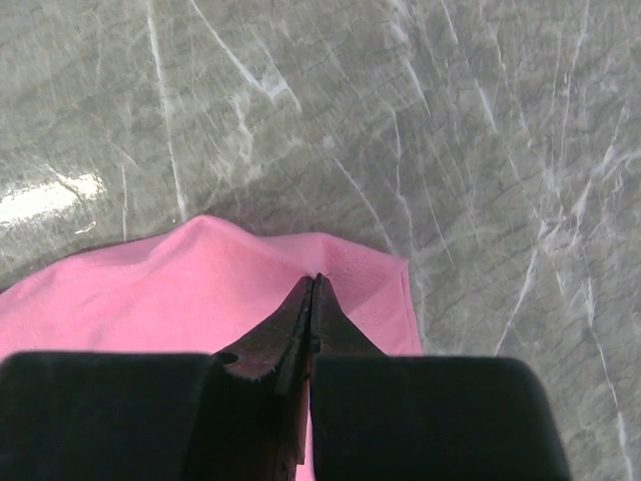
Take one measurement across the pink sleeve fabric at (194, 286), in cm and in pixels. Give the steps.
Actual size ~ 16.3 cm
Edges: (9, 289), (408, 284)
Size in pixels = sqrt((408 - 9)**2 + (289 - 284)**2) = 399 px
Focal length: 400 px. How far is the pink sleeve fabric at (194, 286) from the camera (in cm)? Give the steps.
Depth = focal length * actual size / size in pixels = 400 * 16.3 / 399 = 16.3 cm
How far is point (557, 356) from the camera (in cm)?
23.3
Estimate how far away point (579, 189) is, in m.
0.209
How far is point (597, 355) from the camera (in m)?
0.243
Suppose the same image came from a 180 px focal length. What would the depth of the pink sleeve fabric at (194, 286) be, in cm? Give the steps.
Depth = focal length * actual size / size in pixels = 180 * 16.3 / 399 = 7.4 cm
